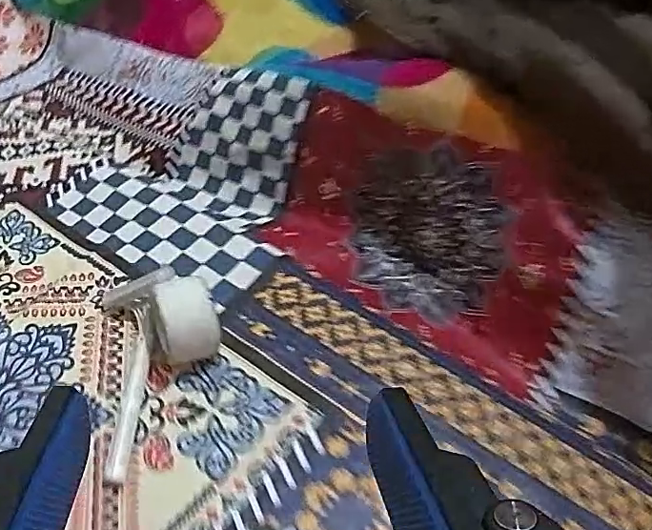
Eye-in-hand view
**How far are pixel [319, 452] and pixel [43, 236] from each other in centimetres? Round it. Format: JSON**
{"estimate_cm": 21}

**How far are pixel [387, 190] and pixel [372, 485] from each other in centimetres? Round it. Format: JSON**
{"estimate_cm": 20}

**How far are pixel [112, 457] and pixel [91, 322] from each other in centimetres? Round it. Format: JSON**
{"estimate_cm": 8}

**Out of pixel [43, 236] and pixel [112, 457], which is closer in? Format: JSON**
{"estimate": "pixel [112, 457]"}

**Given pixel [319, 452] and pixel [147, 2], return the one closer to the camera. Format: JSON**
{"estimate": "pixel [319, 452]"}

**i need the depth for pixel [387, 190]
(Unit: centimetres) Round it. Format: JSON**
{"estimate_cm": 38}

